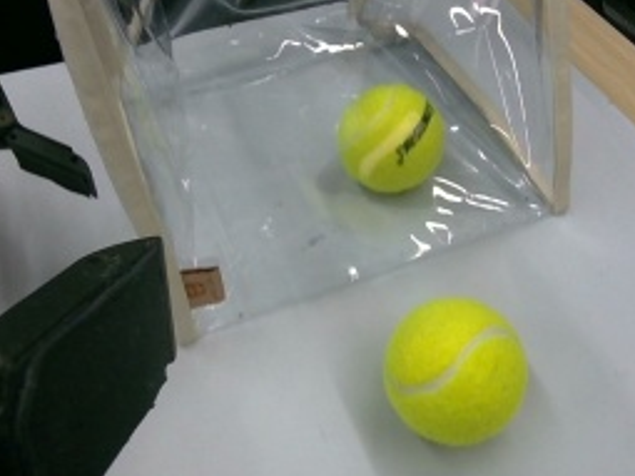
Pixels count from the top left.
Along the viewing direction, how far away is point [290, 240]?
I'd estimate 33.8 centimetres.

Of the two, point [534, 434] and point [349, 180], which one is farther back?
Farther: point [349, 180]

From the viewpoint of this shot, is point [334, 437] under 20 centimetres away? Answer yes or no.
no

